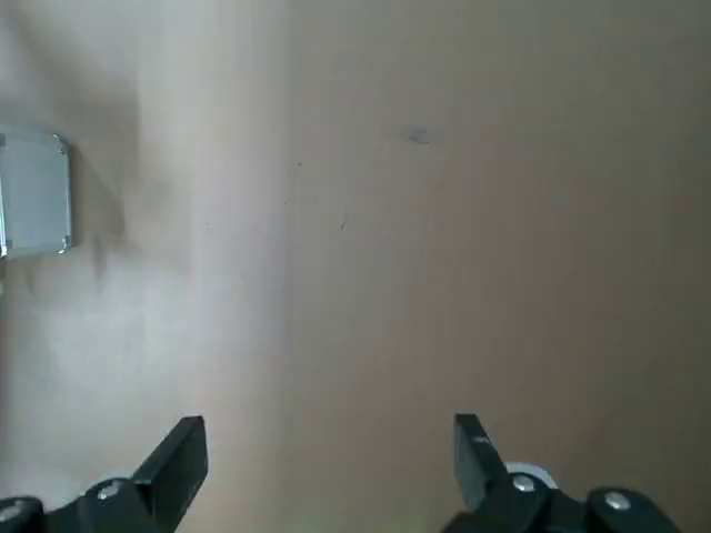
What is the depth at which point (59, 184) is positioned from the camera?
0.58 metres

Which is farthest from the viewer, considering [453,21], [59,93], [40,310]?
[40,310]

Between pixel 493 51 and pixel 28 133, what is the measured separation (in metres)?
0.59

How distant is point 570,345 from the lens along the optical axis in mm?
601

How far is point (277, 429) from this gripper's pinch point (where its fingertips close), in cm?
53.6

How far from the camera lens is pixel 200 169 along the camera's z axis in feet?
1.95

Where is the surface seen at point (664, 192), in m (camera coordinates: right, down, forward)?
(0.407, -0.100, 0.564)

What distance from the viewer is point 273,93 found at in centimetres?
57.4

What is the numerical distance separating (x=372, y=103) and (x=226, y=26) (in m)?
0.22

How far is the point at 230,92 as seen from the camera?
577 millimetres

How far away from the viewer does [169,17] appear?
1.863ft

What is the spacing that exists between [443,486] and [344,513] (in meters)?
0.16

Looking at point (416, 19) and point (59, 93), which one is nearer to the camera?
point (416, 19)

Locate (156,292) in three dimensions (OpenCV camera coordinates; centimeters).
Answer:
(-29.3, 3.5, 62.5)

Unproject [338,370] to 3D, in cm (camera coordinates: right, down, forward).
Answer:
(-2.7, 14.8, 62.6)

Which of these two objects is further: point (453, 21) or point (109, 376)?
point (109, 376)

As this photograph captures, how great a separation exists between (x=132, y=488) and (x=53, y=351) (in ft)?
2.26

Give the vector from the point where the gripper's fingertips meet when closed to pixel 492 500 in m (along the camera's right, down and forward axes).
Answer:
(0.038, -0.005, -0.064)

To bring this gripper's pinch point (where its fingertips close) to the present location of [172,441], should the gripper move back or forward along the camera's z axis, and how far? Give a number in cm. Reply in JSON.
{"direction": "back", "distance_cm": 3.7}

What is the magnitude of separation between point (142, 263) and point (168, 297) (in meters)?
0.06

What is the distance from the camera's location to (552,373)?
1.996 ft

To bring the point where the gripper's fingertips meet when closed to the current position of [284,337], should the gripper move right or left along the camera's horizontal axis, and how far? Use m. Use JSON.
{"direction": "left", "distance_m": 0.096}

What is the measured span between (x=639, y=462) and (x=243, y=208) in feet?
2.22

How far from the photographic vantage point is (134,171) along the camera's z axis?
0.60 meters

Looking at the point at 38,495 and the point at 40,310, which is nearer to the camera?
the point at 40,310

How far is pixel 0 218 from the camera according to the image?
494mm

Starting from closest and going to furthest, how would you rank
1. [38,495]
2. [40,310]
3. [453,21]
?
1. [453,21]
2. [40,310]
3. [38,495]
